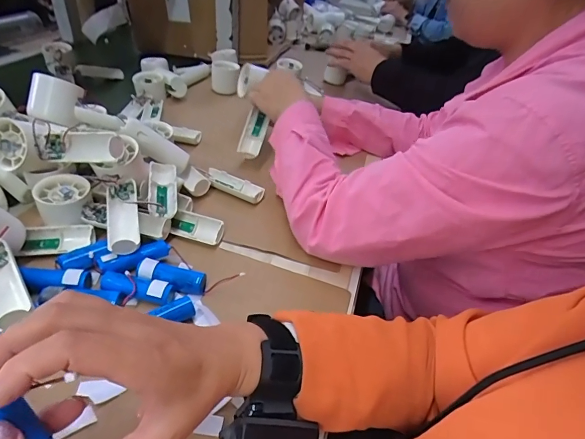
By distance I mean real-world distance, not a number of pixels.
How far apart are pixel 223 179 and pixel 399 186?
283 mm

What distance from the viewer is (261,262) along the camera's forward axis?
468mm

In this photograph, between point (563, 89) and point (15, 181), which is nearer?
point (563, 89)

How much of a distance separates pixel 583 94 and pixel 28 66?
3.200ft

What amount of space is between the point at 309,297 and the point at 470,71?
69.9cm

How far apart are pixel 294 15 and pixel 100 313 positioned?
3.861ft

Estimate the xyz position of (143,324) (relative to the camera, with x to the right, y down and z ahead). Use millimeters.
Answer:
(-89, 62, 231)

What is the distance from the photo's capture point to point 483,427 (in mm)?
223

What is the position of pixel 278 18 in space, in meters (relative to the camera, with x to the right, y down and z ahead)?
(-0.042, -0.590, 1.149)

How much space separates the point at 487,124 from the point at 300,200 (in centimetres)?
20.0

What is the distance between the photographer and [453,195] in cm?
34.2

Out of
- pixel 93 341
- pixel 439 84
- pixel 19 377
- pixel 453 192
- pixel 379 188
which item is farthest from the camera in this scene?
pixel 439 84

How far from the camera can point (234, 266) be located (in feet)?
1.55

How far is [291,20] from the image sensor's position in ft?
3.87

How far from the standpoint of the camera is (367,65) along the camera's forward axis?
88.8 centimetres

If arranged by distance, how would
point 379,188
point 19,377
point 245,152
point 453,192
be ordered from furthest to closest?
point 245,152 > point 379,188 > point 453,192 > point 19,377

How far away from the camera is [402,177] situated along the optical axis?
1.228 feet

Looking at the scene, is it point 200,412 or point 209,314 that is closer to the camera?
point 200,412

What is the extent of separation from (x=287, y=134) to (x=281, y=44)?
76.5 cm

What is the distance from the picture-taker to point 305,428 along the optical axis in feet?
0.94

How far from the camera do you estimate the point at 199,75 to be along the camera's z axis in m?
0.89

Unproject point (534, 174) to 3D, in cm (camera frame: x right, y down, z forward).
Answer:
(19.7, -3.6, 31.8)

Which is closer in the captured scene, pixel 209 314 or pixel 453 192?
pixel 453 192
